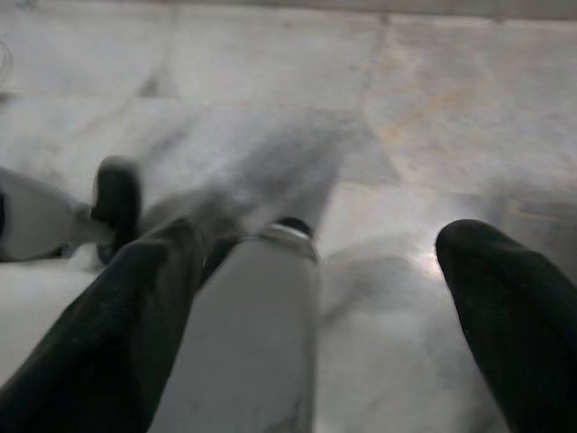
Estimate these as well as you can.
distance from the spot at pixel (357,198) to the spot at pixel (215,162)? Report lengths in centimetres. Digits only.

24.1

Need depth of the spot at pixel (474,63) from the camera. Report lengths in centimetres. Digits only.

57.2

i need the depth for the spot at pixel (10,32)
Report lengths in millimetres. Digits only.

646

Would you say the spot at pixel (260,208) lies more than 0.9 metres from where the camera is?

no

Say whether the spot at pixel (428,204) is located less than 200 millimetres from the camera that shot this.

no

